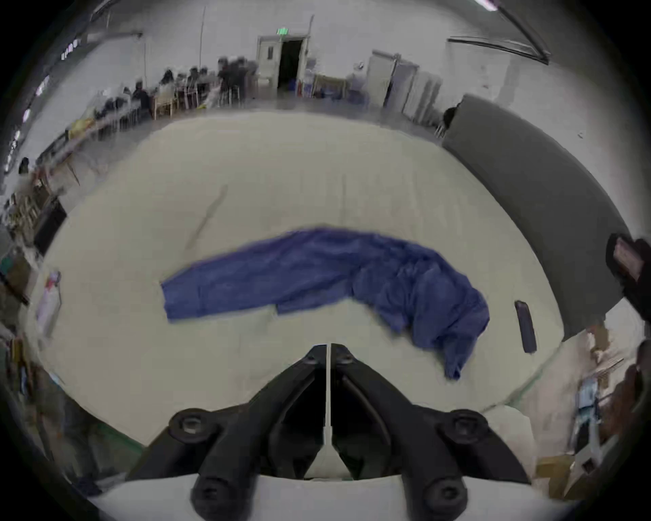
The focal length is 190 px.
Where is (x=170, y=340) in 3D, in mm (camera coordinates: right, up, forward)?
(-213, -108, 194)

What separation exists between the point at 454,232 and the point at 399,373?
38.5 cm

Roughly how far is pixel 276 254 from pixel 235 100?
16.223 ft

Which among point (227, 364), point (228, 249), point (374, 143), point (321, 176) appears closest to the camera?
point (227, 364)

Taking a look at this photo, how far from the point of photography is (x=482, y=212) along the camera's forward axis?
54.6 centimetres

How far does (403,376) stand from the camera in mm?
217

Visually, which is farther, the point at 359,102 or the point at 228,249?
the point at 359,102

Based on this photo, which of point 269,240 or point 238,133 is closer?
point 269,240

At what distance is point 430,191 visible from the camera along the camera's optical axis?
530mm

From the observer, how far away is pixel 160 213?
0.313m

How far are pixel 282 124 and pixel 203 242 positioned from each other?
0.717m

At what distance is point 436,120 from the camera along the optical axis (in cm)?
447.7

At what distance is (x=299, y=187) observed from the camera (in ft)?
1.369

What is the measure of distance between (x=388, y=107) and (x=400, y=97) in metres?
0.674

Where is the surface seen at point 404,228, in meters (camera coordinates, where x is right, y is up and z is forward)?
(0.169, 0.069, 0.390)

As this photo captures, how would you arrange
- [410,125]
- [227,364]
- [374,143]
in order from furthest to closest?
[410,125] → [374,143] → [227,364]

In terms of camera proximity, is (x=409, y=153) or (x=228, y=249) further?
(x=409, y=153)

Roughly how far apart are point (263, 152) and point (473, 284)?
651 mm

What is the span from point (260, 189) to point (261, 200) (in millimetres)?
43

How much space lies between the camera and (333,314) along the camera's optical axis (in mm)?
260

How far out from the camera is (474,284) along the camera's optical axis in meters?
0.333

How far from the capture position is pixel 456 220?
459mm

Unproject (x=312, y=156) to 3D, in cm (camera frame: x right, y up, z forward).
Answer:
(-4.0, 31.6, 52.7)
